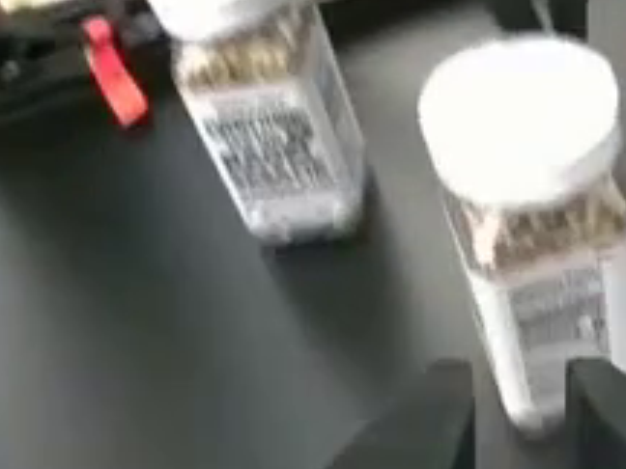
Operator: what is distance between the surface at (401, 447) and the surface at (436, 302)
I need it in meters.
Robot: 0.233
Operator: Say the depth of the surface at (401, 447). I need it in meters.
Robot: 0.080
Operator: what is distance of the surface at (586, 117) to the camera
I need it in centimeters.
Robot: 19.4
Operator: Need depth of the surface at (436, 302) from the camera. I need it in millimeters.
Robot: 311
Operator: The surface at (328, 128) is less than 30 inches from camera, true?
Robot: Yes
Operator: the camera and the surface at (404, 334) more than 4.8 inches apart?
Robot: Yes
